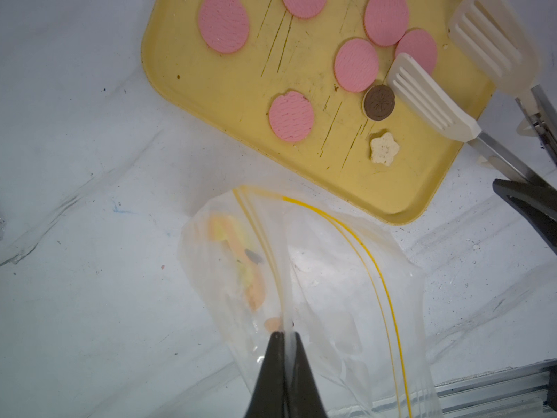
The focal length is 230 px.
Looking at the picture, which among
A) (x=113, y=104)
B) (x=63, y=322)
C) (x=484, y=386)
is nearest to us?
(x=113, y=104)

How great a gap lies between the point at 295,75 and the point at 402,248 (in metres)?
0.211

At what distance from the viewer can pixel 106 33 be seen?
7.58 inches

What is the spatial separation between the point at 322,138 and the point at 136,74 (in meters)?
0.175

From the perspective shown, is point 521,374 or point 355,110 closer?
point 355,110

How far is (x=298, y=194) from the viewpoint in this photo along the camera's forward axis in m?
0.244

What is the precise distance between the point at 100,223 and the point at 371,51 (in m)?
0.299

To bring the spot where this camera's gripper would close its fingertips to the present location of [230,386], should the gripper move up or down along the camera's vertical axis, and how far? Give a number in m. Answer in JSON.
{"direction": "down", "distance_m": 0.152}

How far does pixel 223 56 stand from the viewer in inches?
8.04

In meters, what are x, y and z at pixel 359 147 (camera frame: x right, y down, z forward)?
(0.082, -0.059, 0.238)

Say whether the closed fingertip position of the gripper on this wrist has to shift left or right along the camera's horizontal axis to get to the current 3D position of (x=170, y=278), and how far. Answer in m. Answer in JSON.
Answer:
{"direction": "left", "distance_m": 0.114}

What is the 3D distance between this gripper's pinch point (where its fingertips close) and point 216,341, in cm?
20.9

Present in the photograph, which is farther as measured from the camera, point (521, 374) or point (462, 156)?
point (521, 374)

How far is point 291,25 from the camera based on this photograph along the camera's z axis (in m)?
0.206

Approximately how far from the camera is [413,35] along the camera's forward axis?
22.0 cm

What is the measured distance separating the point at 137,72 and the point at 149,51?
20mm

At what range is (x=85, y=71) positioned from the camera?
19.7cm

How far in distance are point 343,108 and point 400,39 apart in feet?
0.253

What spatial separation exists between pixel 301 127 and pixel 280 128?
0.77 inches

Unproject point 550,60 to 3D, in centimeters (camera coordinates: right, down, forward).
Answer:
(28.1, -14.5, 24.3)

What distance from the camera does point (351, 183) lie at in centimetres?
24.6

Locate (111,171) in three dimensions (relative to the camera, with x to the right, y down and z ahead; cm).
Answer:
(-15.5, -3.3, 21.6)

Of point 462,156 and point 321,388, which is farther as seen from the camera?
point 321,388

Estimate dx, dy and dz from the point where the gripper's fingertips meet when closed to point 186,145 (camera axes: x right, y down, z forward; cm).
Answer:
(-8.6, -10.6, 12.4)

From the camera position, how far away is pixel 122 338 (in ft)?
0.834

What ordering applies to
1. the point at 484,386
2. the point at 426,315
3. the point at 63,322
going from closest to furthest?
the point at 63,322 < the point at 426,315 < the point at 484,386

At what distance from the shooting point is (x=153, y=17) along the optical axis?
0.617ft
